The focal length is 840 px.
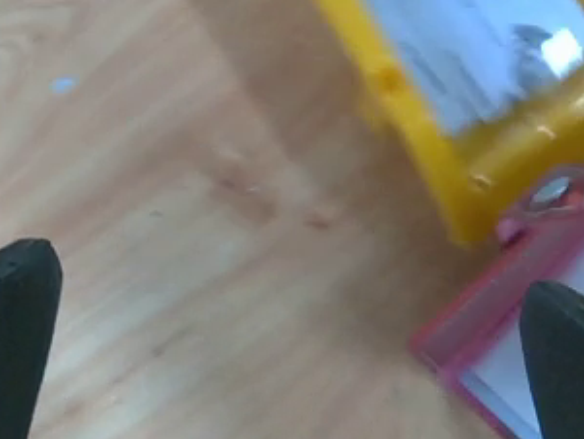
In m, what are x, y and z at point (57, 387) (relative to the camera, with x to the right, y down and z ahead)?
(-0.087, 0.062, 0.312)

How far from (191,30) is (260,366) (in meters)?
0.129

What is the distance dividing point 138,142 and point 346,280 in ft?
0.306

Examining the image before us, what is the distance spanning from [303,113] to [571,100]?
9.7 centimetres

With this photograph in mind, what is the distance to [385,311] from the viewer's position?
309 millimetres

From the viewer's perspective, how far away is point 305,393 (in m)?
0.309

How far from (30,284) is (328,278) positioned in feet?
0.560

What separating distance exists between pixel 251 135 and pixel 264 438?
0.366ft

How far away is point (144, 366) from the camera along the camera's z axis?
12.25 inches

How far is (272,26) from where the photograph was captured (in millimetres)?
316

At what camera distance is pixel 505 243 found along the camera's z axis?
0.290 m

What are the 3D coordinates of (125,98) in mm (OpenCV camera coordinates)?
(-64, -46, 316)

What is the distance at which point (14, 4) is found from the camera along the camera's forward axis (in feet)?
1.048

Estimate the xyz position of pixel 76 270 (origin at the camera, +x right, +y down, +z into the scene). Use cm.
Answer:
(-8.1, 1.9, 31.4)

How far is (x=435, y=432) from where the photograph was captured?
30.7 cm

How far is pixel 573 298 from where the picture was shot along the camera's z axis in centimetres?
13.3

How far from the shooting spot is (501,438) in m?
0.300

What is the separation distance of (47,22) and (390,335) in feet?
0.578
